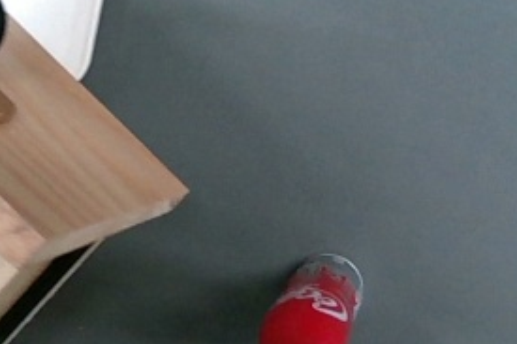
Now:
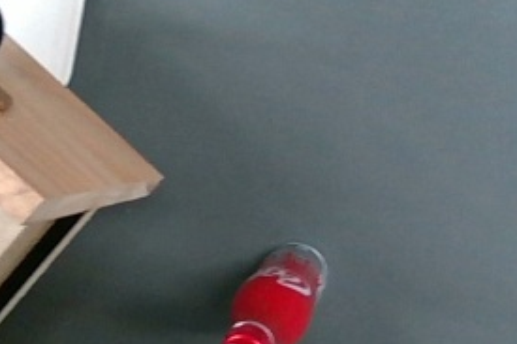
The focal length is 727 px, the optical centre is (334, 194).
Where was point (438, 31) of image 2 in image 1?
[499, 25]
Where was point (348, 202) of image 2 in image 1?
[390, 211]
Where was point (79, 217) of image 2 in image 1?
[90, 246]
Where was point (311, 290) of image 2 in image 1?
[347, 313]
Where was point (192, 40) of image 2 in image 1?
[224, 27]
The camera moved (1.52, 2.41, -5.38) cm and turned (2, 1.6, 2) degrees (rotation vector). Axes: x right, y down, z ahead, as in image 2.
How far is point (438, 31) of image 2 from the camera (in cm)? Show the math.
Match in image 1: (499, 25)
Lens distortion: small
With the camera's turn undone = (499, 25) rotated by (-2, -1.6, -2) degrees = (471, 47)
Shift in x = 471 - 438 = 33 px
Pixels from centre = 471 - 334 = 137 px
Depth = (focal length * move right - pixels from centre * move ahead) / shift = (727 * 1.52 - 137 * (-5.38)) / 33 = (1105.04 - (-737.06)) / 33 = 1842.1 / 33 = 55.8 cm
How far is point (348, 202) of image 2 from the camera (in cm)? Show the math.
Match in image 1: (390, 211)
Lens distortion: small
With the camera's turn undone = (390, 211) rotated by (-2, -1.6, -2) degrees = (371, 235)
Shift in y = 235 - 202 = 33 px
Pixels from centre = 235 - 194 = 41 px
Depth = (focal length * move down - pixels from centre * move ahead) / shift = (727 * 2.41 - 41 * (-5.38)) / 33 = (1752.07 - (-220.58)) / 33 = 1972.65 / 33 = 59.8 cm
